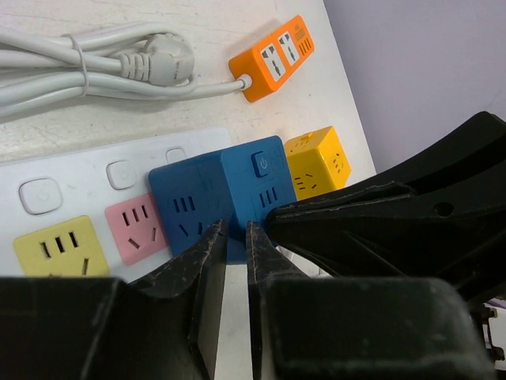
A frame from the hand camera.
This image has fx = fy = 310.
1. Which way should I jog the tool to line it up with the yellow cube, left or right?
right
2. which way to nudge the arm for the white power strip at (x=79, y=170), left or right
left
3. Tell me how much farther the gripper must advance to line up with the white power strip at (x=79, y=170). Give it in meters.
0.024 m
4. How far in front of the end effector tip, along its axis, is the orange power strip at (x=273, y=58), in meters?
0.232 m
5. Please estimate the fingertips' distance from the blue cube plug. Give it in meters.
0.019 m
